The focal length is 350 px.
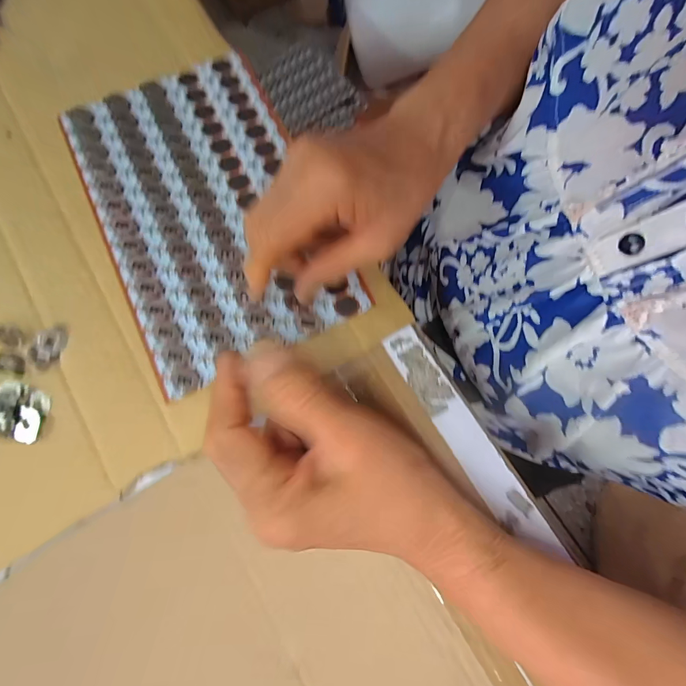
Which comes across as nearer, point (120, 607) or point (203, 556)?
point (120, 607)

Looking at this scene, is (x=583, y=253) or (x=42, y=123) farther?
(x=42, y=123)

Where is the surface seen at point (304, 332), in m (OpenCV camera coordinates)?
(-0.026, -0.007, 0.244)

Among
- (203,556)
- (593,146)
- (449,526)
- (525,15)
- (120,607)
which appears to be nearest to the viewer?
(449,526)

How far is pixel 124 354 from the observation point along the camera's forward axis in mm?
246

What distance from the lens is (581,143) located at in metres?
0.191

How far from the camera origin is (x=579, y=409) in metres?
0.220

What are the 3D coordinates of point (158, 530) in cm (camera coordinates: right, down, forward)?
(-16.0, 16.2, 30.8)

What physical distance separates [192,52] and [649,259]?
14.39 inches

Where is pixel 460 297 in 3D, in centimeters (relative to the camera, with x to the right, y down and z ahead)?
(9.4, -3.6, 28.3)

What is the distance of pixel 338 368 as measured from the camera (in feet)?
0.816

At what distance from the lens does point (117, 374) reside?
0.244 m

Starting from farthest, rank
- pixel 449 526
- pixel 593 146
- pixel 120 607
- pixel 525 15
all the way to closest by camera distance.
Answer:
1. pixel 120 607
2. pixel 525 15
3. pixel 593 146
4. pixel 449 526

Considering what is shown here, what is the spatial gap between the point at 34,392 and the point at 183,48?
295 millimetres

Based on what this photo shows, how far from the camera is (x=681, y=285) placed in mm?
163

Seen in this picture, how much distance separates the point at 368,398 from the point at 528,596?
0.431 feet

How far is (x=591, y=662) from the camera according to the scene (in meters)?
0.151

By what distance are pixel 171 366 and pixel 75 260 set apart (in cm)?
11.3

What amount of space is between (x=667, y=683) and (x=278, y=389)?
21.3 cm

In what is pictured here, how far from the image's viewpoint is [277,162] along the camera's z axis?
27.8cm

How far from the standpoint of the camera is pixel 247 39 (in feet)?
4.385

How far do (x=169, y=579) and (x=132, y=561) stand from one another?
1.32 inches

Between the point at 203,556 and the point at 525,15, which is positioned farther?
the point at 203,556
